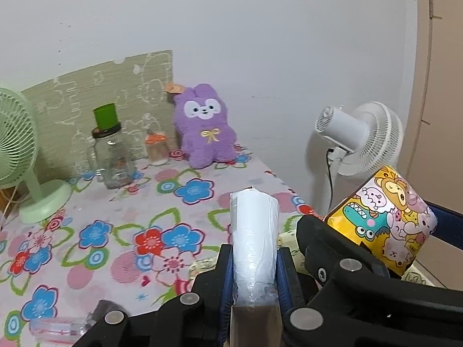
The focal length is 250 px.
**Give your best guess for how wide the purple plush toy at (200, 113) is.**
Roughly 118 millimeters

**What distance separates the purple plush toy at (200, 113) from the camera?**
Roughly 558 millimeters

